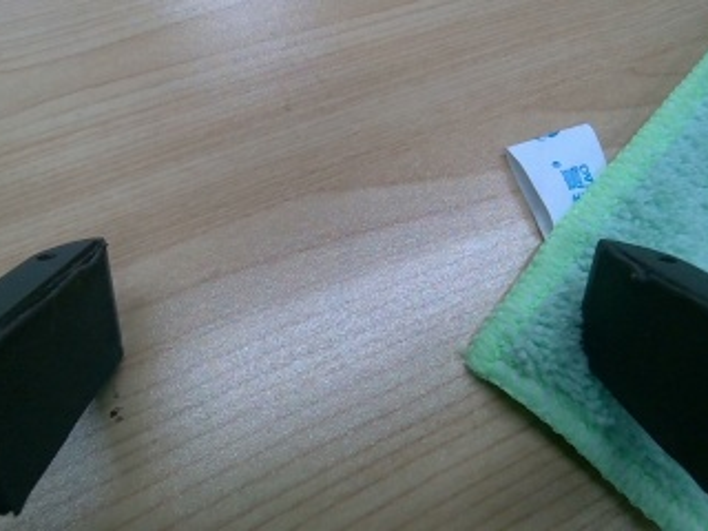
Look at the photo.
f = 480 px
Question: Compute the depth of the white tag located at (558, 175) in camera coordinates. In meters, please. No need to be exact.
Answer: 0.12m

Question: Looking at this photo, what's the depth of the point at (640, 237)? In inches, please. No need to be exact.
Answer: 4in

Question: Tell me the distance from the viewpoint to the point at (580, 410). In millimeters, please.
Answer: 85mm

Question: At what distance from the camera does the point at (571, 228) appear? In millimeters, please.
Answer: 100mm

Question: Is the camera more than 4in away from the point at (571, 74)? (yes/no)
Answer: Yes

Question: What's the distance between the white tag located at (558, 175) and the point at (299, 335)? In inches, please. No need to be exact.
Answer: 3in

